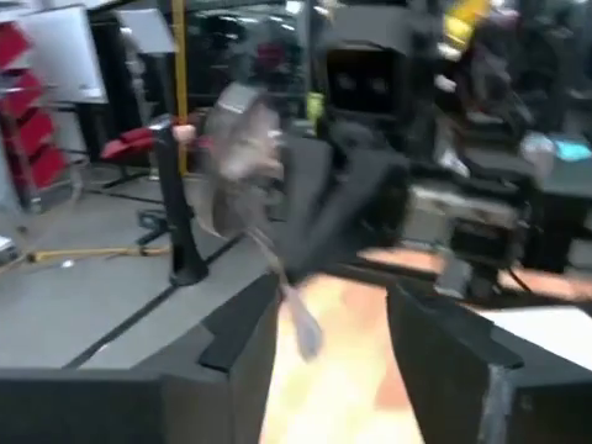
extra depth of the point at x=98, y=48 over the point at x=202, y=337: 13 feet
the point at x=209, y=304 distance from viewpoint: 8 feet
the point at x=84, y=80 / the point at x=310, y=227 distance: 16 feet
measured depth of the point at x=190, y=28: 14 feet
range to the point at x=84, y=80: 13 feet
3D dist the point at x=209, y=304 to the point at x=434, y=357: 8 feet
